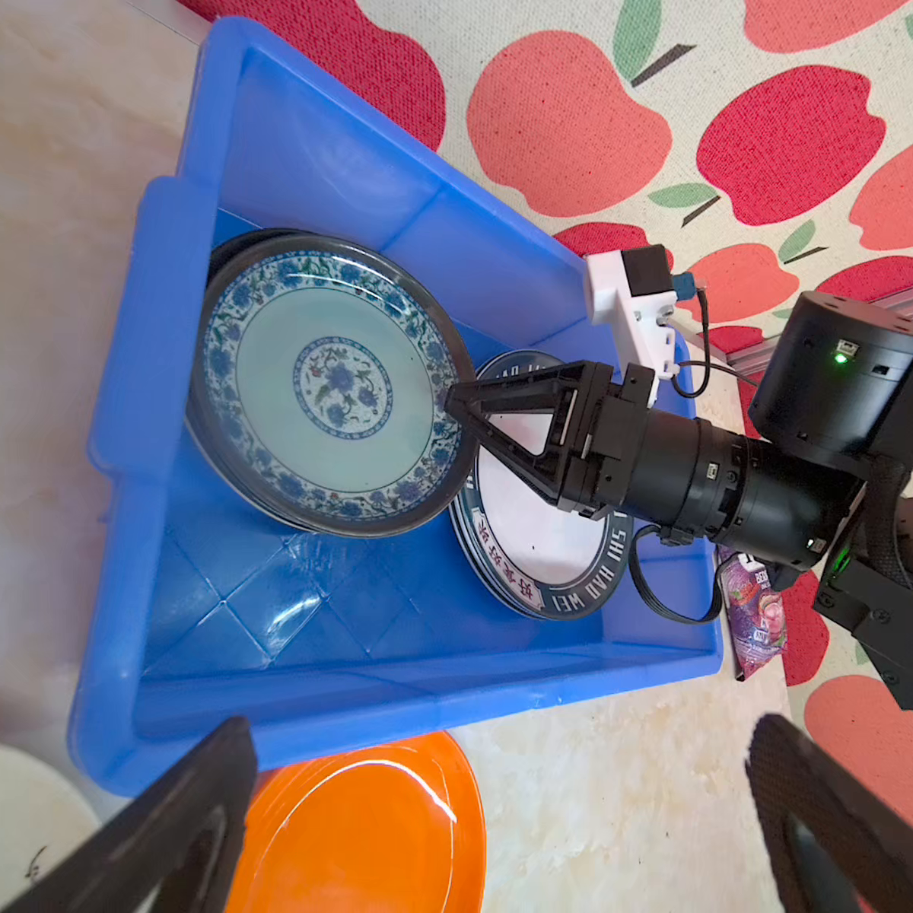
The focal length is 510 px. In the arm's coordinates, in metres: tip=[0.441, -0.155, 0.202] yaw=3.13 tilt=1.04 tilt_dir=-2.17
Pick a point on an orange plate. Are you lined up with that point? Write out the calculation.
Orange plate: pixel (366, 825)
Spot straight below the gripper: (276, 700)
Gap right in the image ~ 0.085 m
Gap up in the image ~ -0.065 m
Image right, in the arm's axes = (cos(yaw), sin(yaw)) = (cos(3.13), sin(3.13)) = (-1.000, 0.012)
Image up, in the arm's axes = (-sin(yaw), cos(yaw)) = (-0.012, -1.000)
Move = gap right * image right + gap up * image up = 0.085 * (-1.000, 0.012) + (-0.065) * (-0.012, -1.000) = (-0.084, 0.066) m
New position = tip + move = (0.441, -0.155) + (-0.084, 0.066) = (0.357, -0.089) m
Length of the move = sqrt((-0.084)**2 + 0.066**2) = 0.107 m
Lined up (within 0.02 m)? 0.107 >= 0.02, so no
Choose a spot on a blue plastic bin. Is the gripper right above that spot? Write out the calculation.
Blue plastic bin: pixel (356, 644)
Spot straight below the gripper: (276, 700)
Gap right in the image ~ 0.071 m
Gap up in the image ~ 0.015 m
Image right, in the arm's axes = (cos(yaw), sin(yaw)) = (cos(3.13), sin(3.13)) = (-1.000, 0.012)
Image up, in the arm's axes = (-sin(yaw), cos(yaw)) = (-0.012, -1.000)
Move = gap right * image right + gap up * image up = 0.071 * (-1.000, 0.012) + 0.015 * (-0.012, -1.000) = (-0.071, -0.014) m
New position = tip + move = (0.441, -0.155) + (-0.071, -0.014) = (0.370, -0.169) m
Length of the move = sqrt((-0.071)**2 + (-0.014)**2) = 0.072 m
Lined up (within 0.02 m)? 0.072 >= 0.02, so no
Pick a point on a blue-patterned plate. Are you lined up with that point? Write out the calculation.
Blue-patterned plate: pixel (330, 353)
Spot straight below the gripper: (276, 700)
Gap right in the image ~ 0.028 m
Gap up in the image ~ 0.151 m
Image right, in the arm's axes = (cos(yaw), sin(yaw)) = (cos(3.13), sin(3.13)) = (-1.000, 0.012)
Image up, in the arm's axes = (-sin(yaw), cos(yaw)) = (-0.012, -1.000)
Move = gap right * image right + gap up * image up = 0.028 * (-1.000, 0.012) + 0.151 * (-0.012, -1.000) = (-0.030, -0.151) m
New position = tip + move = (0.441, -0.155) + (-0.030, -0.151) = (0.411, -0.306) m
Length of the move = sqrt((-0.030)**2 + (-0.151)**2) = 0.154 m
Lined up (within 0.02 m)? 0.154 >= 0.02, so no
